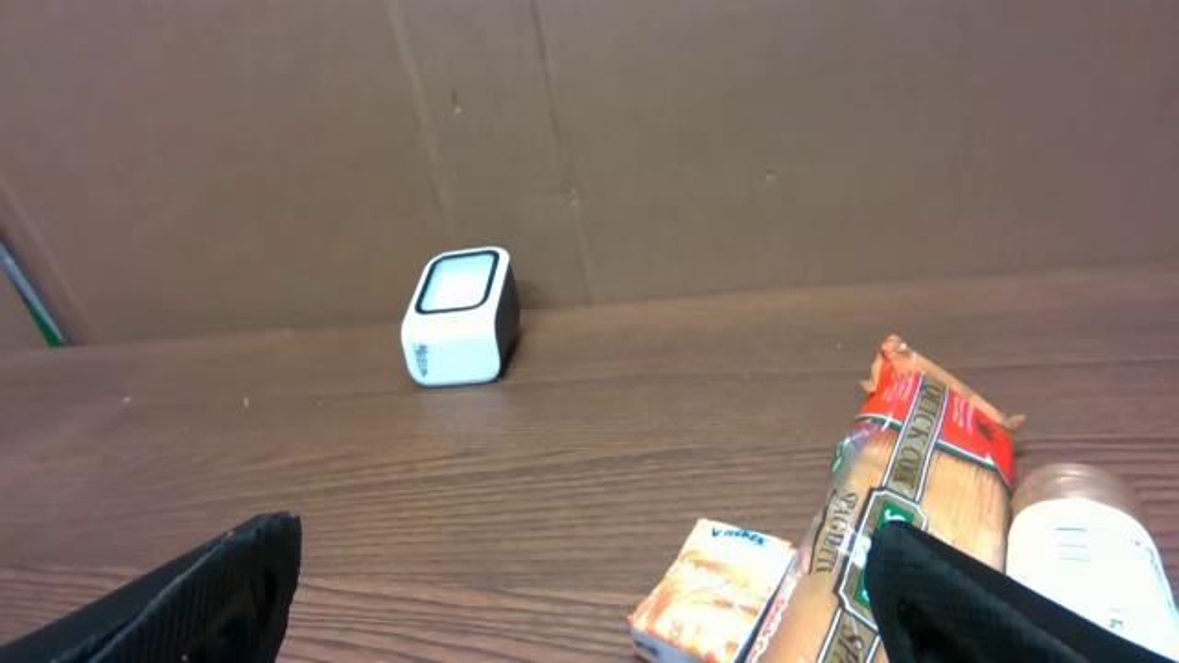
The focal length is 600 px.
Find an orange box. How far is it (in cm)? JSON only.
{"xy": [717, 590], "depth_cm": 26.5}
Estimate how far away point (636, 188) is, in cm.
59.4
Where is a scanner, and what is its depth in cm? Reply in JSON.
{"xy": [457, 319], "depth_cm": 52.4}
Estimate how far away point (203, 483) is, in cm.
47.0
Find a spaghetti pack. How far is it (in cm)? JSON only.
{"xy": [922, 498], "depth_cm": 27.7}
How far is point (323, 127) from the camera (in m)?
0.645
